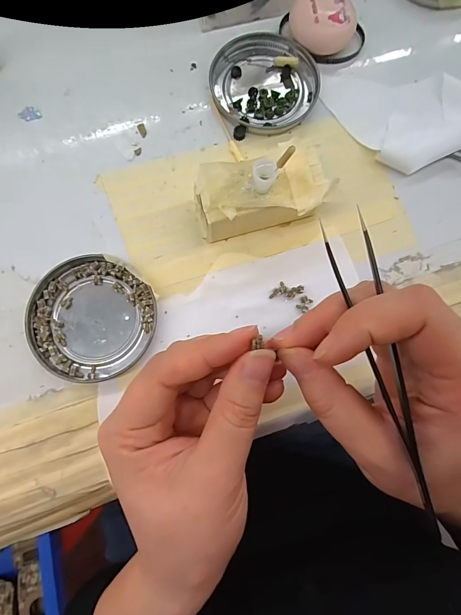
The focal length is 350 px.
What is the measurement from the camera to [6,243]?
0.772 feet

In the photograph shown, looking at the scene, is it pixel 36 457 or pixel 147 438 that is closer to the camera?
pixel 147 438

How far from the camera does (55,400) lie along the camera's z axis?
21.7 centimetres

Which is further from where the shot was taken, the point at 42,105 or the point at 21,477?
the point at 42,105

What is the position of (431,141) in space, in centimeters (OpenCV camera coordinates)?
(14.5, -12.0, 24.9)

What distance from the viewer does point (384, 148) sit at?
246 millimetres

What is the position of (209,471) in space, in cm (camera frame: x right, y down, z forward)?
(-0.8, 6.6, 13.9)

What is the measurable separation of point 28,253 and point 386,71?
30.3 cm

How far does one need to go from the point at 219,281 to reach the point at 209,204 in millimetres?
51

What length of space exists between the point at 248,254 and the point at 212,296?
37mm

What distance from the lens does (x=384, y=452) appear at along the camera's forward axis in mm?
141

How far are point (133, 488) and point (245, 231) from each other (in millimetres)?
163

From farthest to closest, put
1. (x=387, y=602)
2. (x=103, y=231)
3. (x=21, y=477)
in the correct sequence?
(x=103, y=231) > (x=21, y=477) > (x=387, y=602)

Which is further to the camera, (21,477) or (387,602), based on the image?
(21,477)

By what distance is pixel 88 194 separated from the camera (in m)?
0.242

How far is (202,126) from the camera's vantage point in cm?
25.4

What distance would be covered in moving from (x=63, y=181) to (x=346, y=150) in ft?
0.672

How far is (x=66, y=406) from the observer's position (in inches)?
8.50

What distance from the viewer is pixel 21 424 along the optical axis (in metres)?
0.211

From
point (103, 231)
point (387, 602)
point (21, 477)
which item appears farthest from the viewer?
point (103, 231)

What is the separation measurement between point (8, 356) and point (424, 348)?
0.235 meters

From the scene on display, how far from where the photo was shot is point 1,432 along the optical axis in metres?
0.209

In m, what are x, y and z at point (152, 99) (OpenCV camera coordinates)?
(-0.058, -0.155, 0.257)
